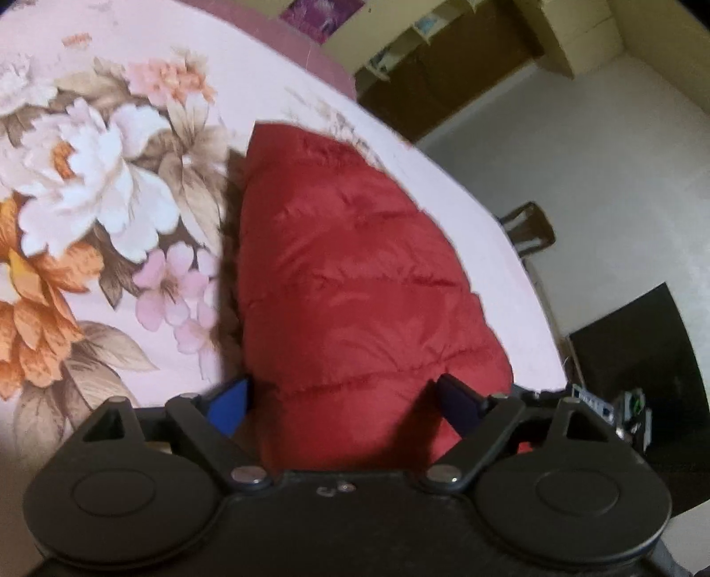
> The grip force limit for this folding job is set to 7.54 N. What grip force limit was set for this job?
7.54 N
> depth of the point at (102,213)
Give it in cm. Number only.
13.9
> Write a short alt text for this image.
A gripper reaches over a folded red quilted item on a floral bedsheet.
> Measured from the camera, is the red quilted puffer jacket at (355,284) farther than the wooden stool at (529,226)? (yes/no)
No.
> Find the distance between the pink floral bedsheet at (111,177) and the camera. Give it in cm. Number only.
15.0
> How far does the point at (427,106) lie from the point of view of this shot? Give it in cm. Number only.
268.9
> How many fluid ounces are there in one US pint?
One US pint contains 16 US fluid ounces.
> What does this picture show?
A camera view over a black gripper shows a red padded item lying on a pale floral sheet, with the floor and some furniture of a room in the background.
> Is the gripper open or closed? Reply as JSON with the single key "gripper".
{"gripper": "open"}
